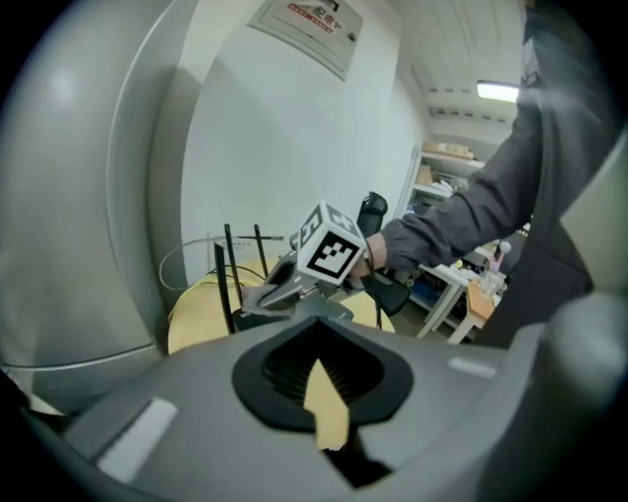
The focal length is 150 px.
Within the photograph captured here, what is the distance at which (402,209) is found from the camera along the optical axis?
1512 millimetres

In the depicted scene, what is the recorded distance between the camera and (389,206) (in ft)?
4.522

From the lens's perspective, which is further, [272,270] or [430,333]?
[430,333]

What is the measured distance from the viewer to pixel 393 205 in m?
1.441

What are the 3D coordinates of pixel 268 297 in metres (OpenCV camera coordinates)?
(-0.072, 0.075, 0.229)

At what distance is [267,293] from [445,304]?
1447 mm

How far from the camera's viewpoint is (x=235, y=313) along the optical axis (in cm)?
27.3

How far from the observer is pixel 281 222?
2.036ft

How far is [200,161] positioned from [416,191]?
6.539ft

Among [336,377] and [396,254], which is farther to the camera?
[396,254]

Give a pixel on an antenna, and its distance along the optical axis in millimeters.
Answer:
(224, 289), 192 millimeters

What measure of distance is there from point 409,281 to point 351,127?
2.042m

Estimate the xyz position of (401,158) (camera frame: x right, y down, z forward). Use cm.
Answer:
(78.5, -82.8, 110.0)

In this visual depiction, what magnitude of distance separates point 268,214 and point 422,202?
2.049m

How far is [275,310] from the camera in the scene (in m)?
0.243

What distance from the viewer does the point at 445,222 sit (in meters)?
0.180

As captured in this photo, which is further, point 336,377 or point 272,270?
point 272,270

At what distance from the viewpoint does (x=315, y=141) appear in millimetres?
539
